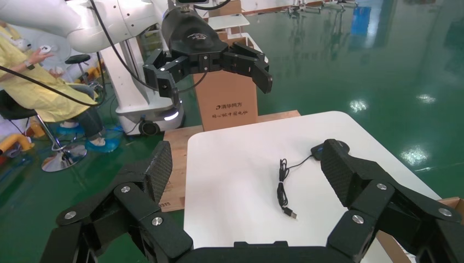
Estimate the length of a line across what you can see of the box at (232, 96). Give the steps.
Actual size ≈ 31.8 cm
Edge pixels: (198, 103), (256, 93)
Apparent size = √((256 - 198)² + (103 - 93)²) = 59 px
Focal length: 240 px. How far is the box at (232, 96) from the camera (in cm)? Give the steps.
Distance = focal length × actual size / apparent size = 240 × 31.8 / 59 = 129.4 cm
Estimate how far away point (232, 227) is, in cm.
47.4
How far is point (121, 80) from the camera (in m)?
1.59
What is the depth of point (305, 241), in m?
0.44
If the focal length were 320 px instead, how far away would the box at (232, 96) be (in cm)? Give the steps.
Distance = focal length × actual size / apparent size = 320 × 31.8 / 59 = 172.5 cm
